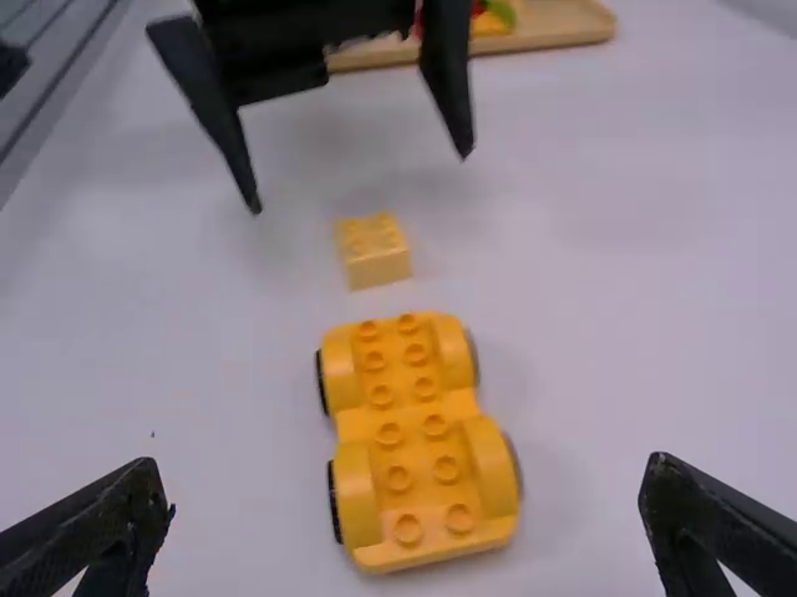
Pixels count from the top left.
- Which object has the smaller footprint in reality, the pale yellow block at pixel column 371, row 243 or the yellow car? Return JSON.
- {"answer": "pale yellow block"}
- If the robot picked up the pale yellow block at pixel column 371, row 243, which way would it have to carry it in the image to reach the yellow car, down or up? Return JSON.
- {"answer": "down"}
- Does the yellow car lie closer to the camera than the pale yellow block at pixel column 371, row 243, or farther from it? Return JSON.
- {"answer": "closer"}
